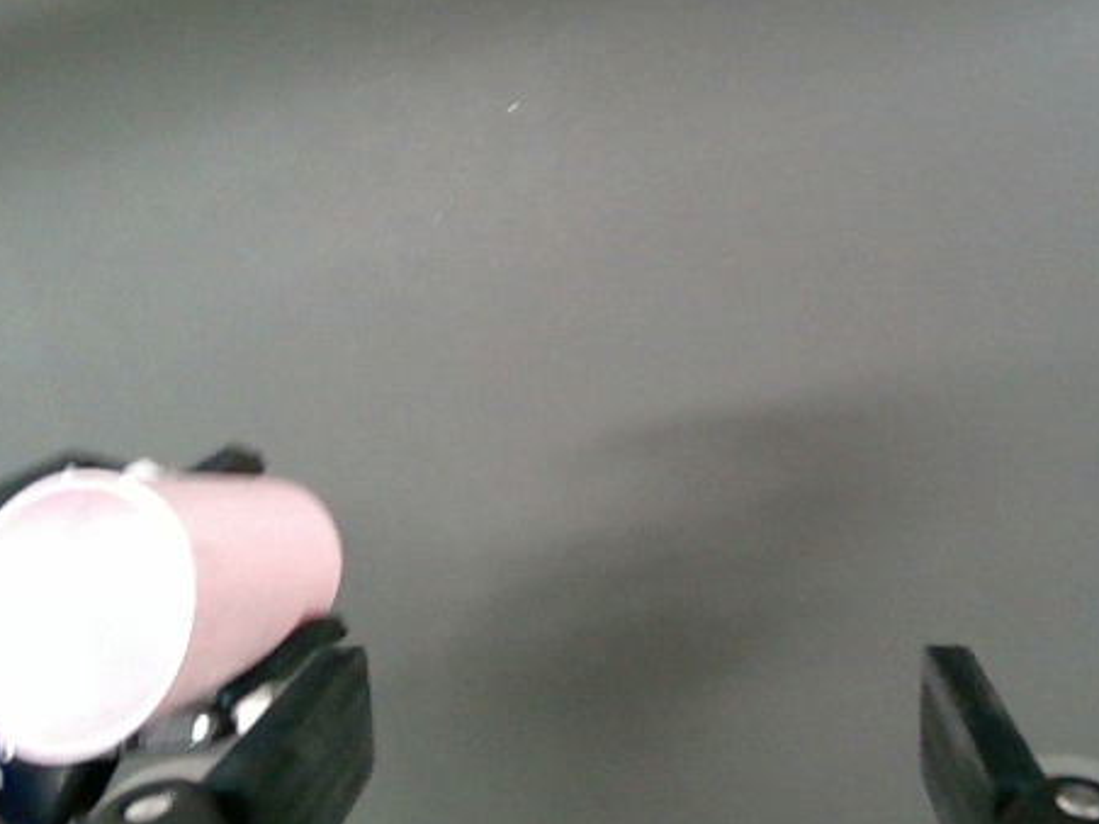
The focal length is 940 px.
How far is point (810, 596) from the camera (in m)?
0.592
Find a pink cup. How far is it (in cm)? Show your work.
Pixel: (59, 611)
Endpoints: (68, 469), (199, 699)
Span in the image = √((199 - 68)² + (699 - 469)²) = 265 px
Physical span ≈ 7.6 cm
Depth = focal length · physical span / span in the image = 940 · 7.6 / 265 = 27.0 cm
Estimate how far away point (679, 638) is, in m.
0.611
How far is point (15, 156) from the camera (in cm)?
64.0
